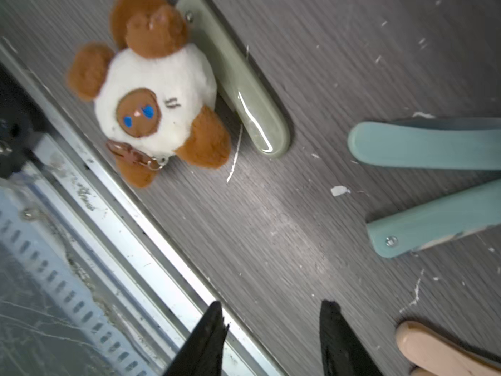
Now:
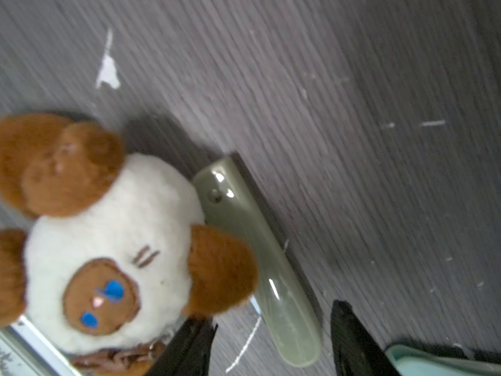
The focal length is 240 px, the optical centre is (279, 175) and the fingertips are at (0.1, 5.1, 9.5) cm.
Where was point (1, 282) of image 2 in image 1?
[93, 72]
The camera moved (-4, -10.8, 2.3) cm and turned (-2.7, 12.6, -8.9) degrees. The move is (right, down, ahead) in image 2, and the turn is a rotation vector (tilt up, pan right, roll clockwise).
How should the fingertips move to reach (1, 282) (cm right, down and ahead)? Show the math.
Same point in image 1: (93, 72)
Lens distortion: small
With the camera's turn undone = (93, 72) rotated by (2.7, -12.6, 8.9) degrees = (8, -8)
Disparity in y = -8 - 282 = -290 px
Pixels from centre = -8 - 175 = -183 px
Depth = (focal length * move down - pixels from centre * move ahead) / disparity = (240 * (-10.8) - (-183) * 2.3) / (-290) = (-2592 - (-420.9)) / (-290) = -2171.1 / (-290) = 7.5 cm
Right of the camera ≈ -8.7 cm
Down from the camera ≈ 3.1 cm
Offset = (right, down, depth) - fingertips = (-8.7, 3.1, 7.5) - (0.1, 5.1, 9.5) = (-8.8, -2.0, -2.0) cm
Would the fingertips close on that exact spot? no
